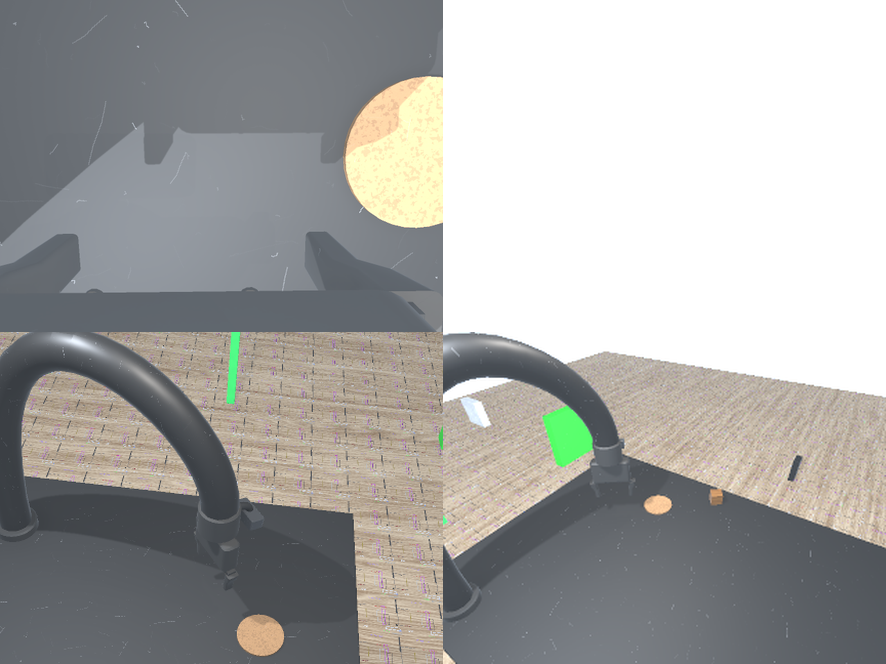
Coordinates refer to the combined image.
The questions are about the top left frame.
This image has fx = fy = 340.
What is the distance between the spot at [207, 223] and the coaster @ [399, 154], measured point to point?
Answer: 4.7 in
depth from camera for the coaster @ [399, 154]
Answer: 7.7 in
Between the spot at [87, 19] and the spot at [226, 119], how far is it?
Answer: 3.7 in
